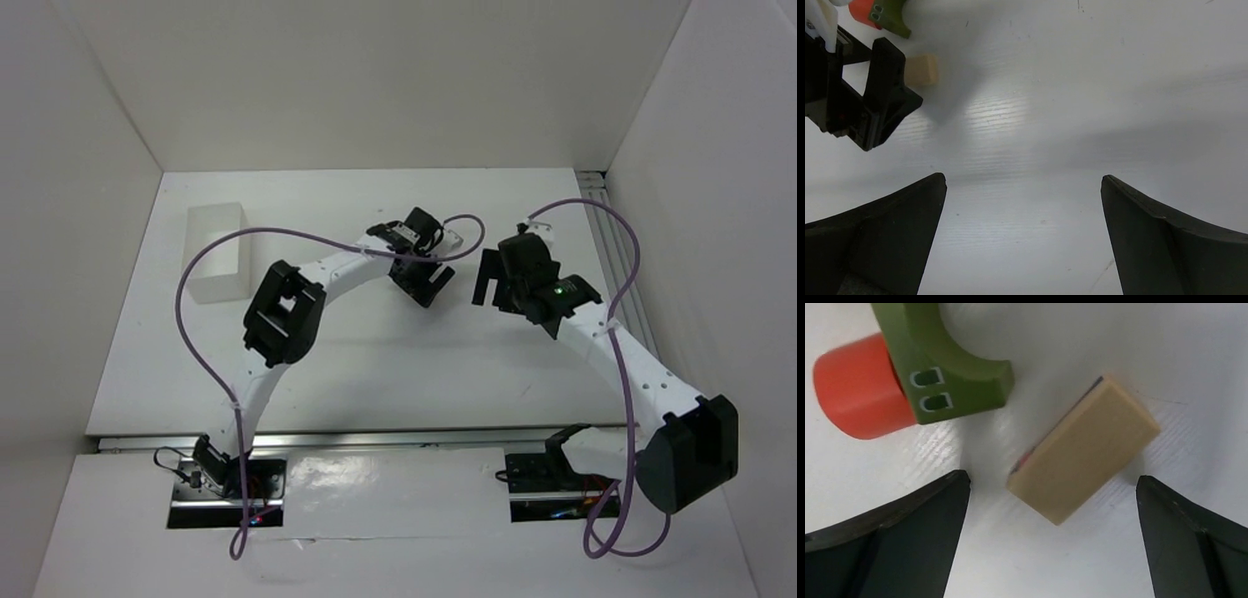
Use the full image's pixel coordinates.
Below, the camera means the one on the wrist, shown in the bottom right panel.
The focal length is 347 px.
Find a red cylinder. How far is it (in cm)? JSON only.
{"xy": [858, 386], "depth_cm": 11.8}
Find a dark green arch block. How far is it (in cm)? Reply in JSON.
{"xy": [928, 324], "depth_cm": 11.1}
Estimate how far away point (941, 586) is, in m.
0.121
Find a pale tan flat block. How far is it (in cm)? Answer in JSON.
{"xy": [1082, 447], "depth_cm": 13.2}
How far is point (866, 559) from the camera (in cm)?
7.5
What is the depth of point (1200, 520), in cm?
9.3
